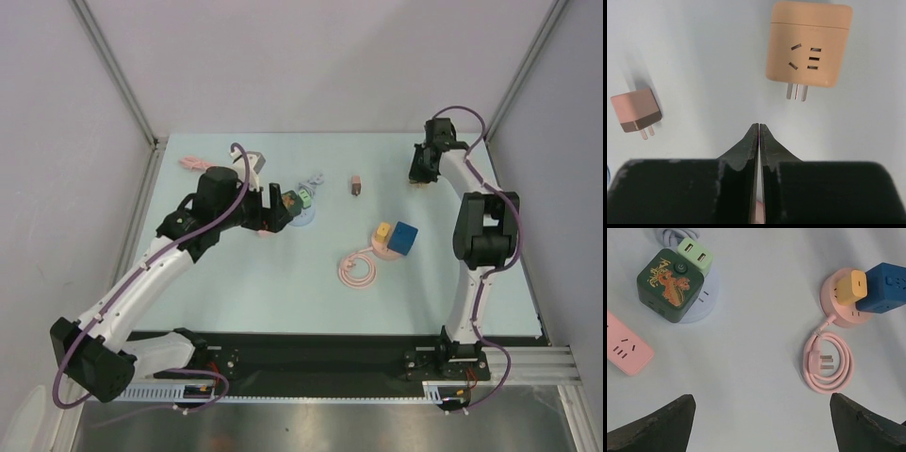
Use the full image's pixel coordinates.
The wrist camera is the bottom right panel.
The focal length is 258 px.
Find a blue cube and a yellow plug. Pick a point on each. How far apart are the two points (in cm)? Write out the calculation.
Blue cube: at (887, 287), depth ≈ 39.1 cm
Yellow plug: at (851, 286), depth ≈ 39.5 cm
Gap across the image ≈ 5.5 cm
Depth gap = 39.5 − 39.1 = 0.4 cm
Straight-line distance = √(gap across the image² + depth gap²) = √(5.5² + 0.4²) = 5.5 cm
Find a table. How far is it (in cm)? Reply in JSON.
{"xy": [759, 403], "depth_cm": 39.3}
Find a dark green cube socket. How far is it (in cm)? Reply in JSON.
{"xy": [669, 283], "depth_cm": 27.9}
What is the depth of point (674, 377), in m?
0.355
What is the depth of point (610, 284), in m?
0.340
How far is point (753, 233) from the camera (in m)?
0.423
